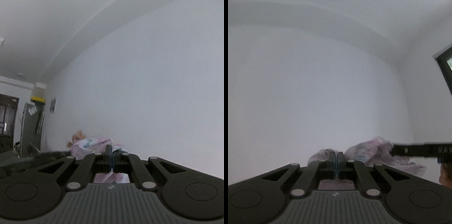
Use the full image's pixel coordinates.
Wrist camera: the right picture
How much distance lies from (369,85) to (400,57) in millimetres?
810

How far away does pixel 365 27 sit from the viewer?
3.889 ft

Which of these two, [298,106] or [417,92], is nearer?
[298,106]

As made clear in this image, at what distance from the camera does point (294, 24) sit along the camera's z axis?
1.045m

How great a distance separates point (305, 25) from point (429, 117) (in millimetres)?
1626

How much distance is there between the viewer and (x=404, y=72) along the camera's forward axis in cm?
154.4

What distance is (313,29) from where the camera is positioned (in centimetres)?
113.0

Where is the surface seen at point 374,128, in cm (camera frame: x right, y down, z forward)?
(29.4, 13.7, 105.9)

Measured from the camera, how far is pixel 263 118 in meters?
0.706

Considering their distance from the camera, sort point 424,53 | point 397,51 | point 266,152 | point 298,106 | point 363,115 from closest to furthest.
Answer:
point 266,152
point 298,106
point 363,115
point 424,53
point 397,51

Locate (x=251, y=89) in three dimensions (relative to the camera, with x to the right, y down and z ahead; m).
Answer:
(-0.609, -0.171, 0.725)

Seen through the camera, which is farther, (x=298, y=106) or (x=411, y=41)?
(x=411, y=41)

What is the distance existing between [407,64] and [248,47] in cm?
185.3

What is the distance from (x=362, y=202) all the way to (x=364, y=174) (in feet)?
0.093

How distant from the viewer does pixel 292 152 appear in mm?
716

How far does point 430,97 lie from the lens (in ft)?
3.840

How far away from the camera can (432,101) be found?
3.731 feet
